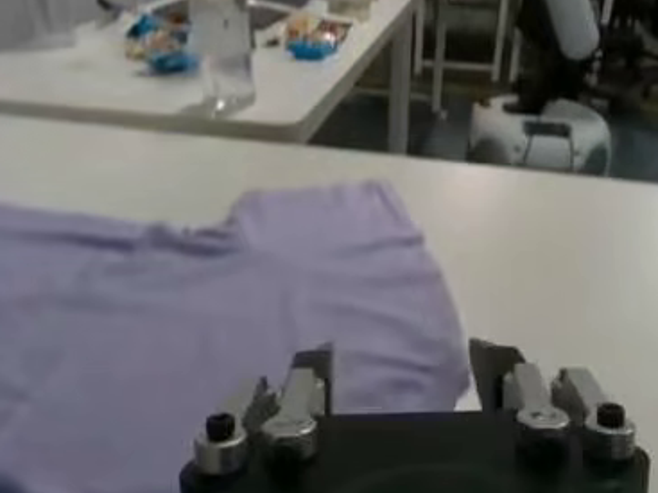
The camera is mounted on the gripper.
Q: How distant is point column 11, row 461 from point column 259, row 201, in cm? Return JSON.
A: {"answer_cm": 31.2}
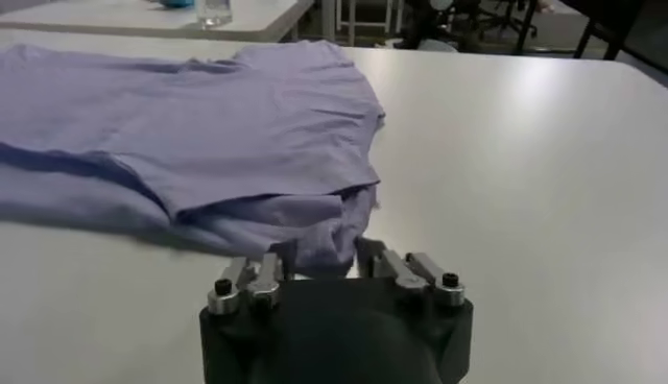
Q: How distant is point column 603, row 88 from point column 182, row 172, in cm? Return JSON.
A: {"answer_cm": 51.1}
